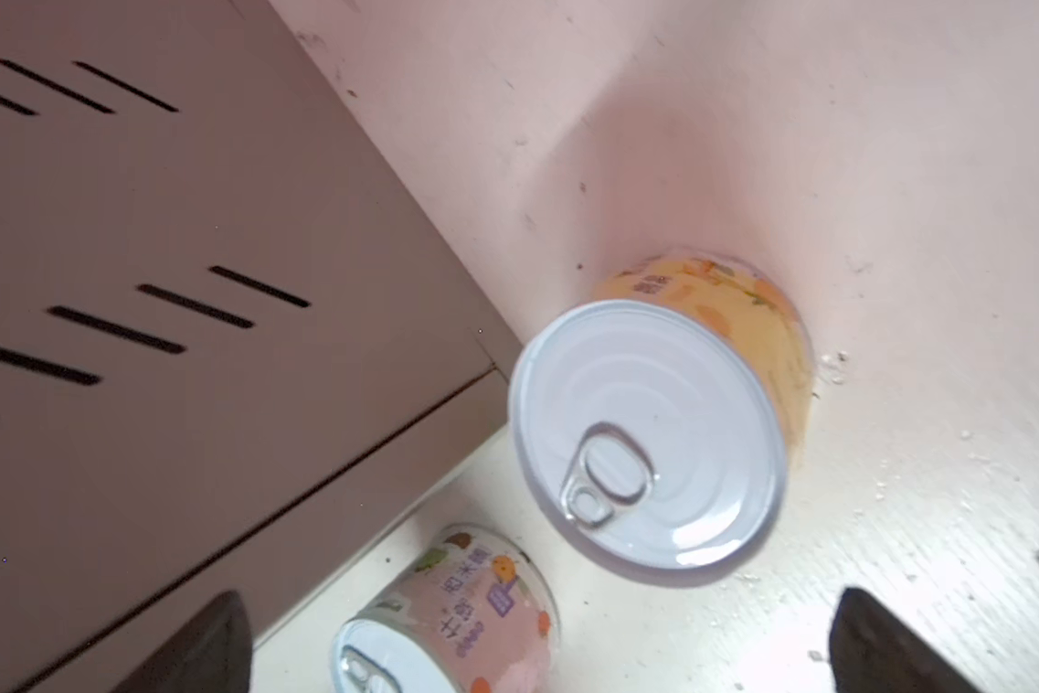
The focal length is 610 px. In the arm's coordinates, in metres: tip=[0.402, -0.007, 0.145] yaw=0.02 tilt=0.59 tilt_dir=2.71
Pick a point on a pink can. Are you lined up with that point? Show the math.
Pink can: at (448, 667)
Spot straight below the gripper: (667, 433)
Gap right in the picture ≈ -0.075 m
Gap up in the picture ≈ -0.105 m
Picture right, in the arm's axes = (cos(yaw), sin(yaw)) = (cos(0.02), sin(0.02)) = (1.000, 0.020)
Picture up, in the arm's axes = (-sin(yaw), cos(yaw)) = (-0.020, 1.000)
Move = gap right · picture right + gap up · picture up = -0.075 · (1.000, 0.020) + (-0.105) · (-0.020, 1.000) = (-0.073, -0.106) m
New position = tip + move = (0.402, -0.007) + (-0.073, -0.106) = (0.329, -0.113) m
Distance to move = √((-0.073)² + (-0.106)²) = 0.129 m
Lined up (within 0.02 m)? 0.129 ≥ 0.02, so no
